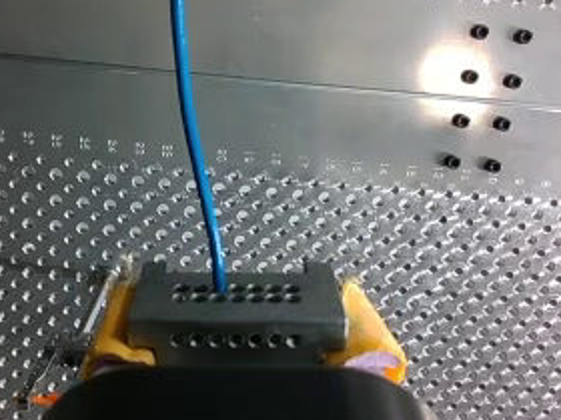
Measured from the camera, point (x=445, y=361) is 51 centimeters away.
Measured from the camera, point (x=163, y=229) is 45 centimeters away.
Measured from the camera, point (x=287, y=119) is 43 centimeters away.
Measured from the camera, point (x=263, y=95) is 43 centimeters away.
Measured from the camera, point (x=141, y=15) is 40 centimeters away.
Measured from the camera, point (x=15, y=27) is 40 centimeters away.
